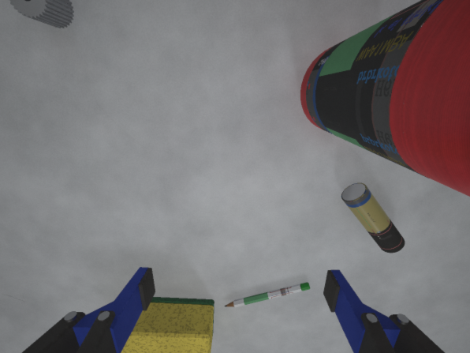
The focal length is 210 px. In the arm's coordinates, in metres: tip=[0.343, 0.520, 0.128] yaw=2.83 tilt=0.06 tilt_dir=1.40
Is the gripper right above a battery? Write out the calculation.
Battery: pixel (373, 217)
Going straight down, the gripper lands at: (240, 223)
Error right in the image ≈ 0.106 m
Error up in the image ≈ 0.022 m
Image right, in the arm's axes = (cos(yaw), sin(yaw)) = (cos(2.83), sin(2.83)) = (-0.952, 0.307)
Image up, in the arm's axes = (-sin(yaw), cos(yaw)) = (-0.307, -0.952)
Move = error right × image right + error up × image up = 0.106 × (-0.952, 0.307) + 0.022 × (-0.307, -0.952) = (-0.108, 0.012) m
Goal = tip + move = (0.343, 0.520) + (-0.108, 0.012) = (0.235, 0.532) m
Distance to move = √((-0.108)² + 0.012²) = 0.109 m
Lined up (within 0.02 m)? 0.109 ≥ 0.02, so no
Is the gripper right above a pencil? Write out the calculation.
Pencil: pixel (269, 294)
Going straight down, the gripper lands at: (240, 223)
Error right in the image ≈ 0.032 m
Error up in the image ≈ -0.085 m
Image right, in the arm's axes = (cos(yaw), sin(yaw)) = (cos(2.83), sin(2.83)) = (-0.952, 0.307)
Image up, in the arm's axes = (-sin(yaw), cos(yaw)) = (-0.307, -0.952)
Move = error right × image right + error up × image up = 0.032 × (-0.952, 0.307) + (-0.085) × (-0.307, -0.952) = (-0.004, 0.091) m
Goal = tip + move = (0.343, 0.520) + (-0.004, 0.091) = (0.339, 0.611) m
Distance to move = √((-0.004)² + 0.091²) = 0.091 m
Lined up (within 0.02 m)? 0.091 ≥ 0.02, so no
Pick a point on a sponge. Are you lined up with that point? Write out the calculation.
Sponge: pixel (171, 336)
Going straight down, the gripper lands at: (240, 223)
Error right in the image ≈ -0.062 m
Error up in the image ≈ -0.099 m
Image right, in the arm's axes = (cos(yaw), sin(yaw)) = (cos(2.83), sin(2.83)) = (-0.952, 0.307)
Image up, in the arm's axes = (-sin(yaw), cos(yaw)) = (-0.307, -0.952)
Move = error right × image right + error up × image up = -0.062 × (-0.952, 0.307) + (-0.099) × (-0.307, -0.952) = (0.089, 0.075) m
Goal = tip + move = (0.343, 0.520) + (0.089, 0.075) = (0.432, 0.595) m
Distance to move = √(0.089² + 0.075²) = 0.116 m
Lined up (within 0.02 m)? 0.116 ≥ 0.02, so no
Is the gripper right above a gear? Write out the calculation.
Gear: pixel (44, 8)
Going straight down, the gripper lands at: (240, 223)
Error right in the image ≈ -0.109 m
Error up in the image ≈ 0.150 m
Image right, in the arm's axes = (cos(yaw), sin(yaw)) = (cos(2.83), sin(2.83)) = (-0.952, 0.307)
Image up, in the arm's axes = (-sin(yaw), cos(yaw)) = (-0.307, -0.952)
Move = error right × image right + error up × image up = -0.109 × (-0.952, 0.307) + 0.150 × (-0.307, -0.952) = (0.058, -0.176) m
Goal = tip + move = (0.343, 0.520) + (0.058, -0.176) = (0.401, 0.344) m
Distance to move = √(0.058² + (-0.176)²) = 0.185 m
Lined up (within 0.02 m)? 0.185 ≥ 0.02, so no
